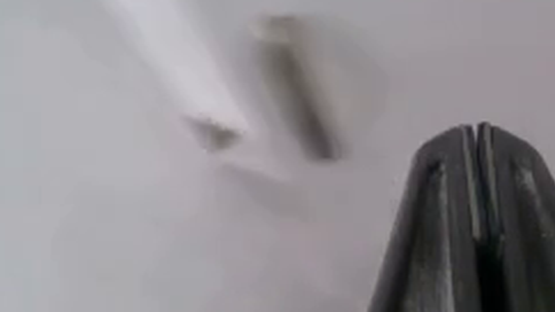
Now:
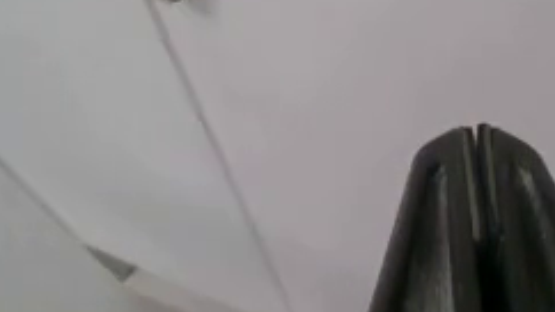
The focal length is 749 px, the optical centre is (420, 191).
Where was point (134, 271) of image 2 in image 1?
[235, 142]
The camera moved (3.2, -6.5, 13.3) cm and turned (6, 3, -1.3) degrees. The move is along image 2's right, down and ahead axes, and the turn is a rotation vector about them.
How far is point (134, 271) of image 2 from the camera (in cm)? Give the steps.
In image 1: (235, 142)
Lens distortion: small
Without the rotation = (235, 142) rotated by (-6, -3, 1.3) degrees = (193, 216)
Disparity in x = 193 - 134 = 59 px
Pixels from centre = 193 - 420 = -227 px
Depth = (focal length * move right - pixels from centre * move ahead) / disparity = (749 * 3.2 - (-227) * 13.3) / 59 = (2396.8 - (-3019.1)) / 59 = 5415.9 / 59 = 91.8 cm
